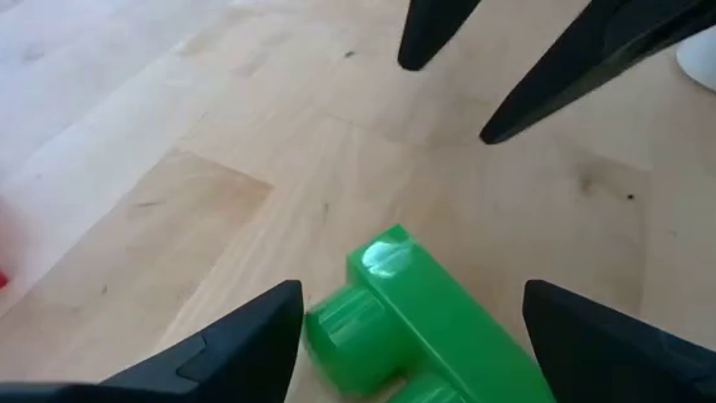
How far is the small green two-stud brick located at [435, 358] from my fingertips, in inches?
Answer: 0.8 in
